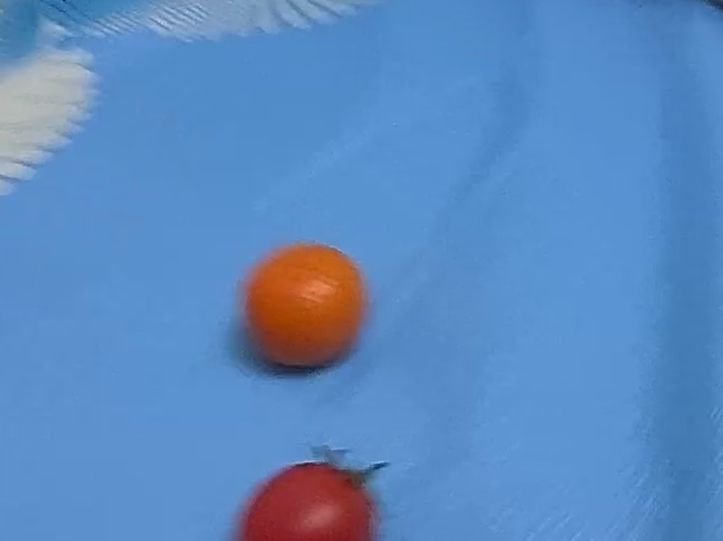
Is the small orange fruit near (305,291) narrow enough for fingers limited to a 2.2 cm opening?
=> Nope
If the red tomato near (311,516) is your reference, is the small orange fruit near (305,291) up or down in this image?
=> Up
